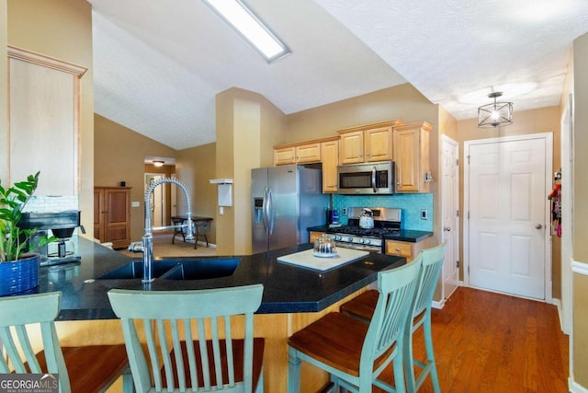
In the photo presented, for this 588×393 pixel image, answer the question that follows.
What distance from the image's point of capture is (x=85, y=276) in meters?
1.45

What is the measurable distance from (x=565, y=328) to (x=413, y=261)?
274 centimetres

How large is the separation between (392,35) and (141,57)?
407cm

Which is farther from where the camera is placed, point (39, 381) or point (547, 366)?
point (547, 366)

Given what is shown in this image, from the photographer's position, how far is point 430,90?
301 cm

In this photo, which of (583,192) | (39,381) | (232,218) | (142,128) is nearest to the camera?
(39,381)

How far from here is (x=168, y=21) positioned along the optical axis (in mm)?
3465

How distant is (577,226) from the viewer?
6.46 ft

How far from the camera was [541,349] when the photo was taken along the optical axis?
98.3 inches

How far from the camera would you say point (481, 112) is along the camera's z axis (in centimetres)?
353

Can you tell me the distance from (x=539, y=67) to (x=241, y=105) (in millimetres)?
3699

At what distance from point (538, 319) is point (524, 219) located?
3.95 ft

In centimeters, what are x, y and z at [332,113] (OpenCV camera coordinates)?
(59, -129, 446)

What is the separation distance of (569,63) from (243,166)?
389 centimetres

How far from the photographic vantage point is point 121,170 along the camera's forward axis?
765 centimetres

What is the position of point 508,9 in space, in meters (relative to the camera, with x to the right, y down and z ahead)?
(1.31, -1.14, 1.75)

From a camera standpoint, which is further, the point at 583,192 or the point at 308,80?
the point at 308,80

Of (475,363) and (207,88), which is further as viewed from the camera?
(207,88)

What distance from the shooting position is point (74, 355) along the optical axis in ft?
3.86

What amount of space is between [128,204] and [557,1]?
8.37 meters

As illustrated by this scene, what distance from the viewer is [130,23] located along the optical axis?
12.3ft

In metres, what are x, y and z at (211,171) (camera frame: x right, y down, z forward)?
(-2.18, -0.66, 7.57)

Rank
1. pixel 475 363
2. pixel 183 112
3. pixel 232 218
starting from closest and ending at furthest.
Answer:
pixel 475 363 → pixel 232 218 → pixel 183 112
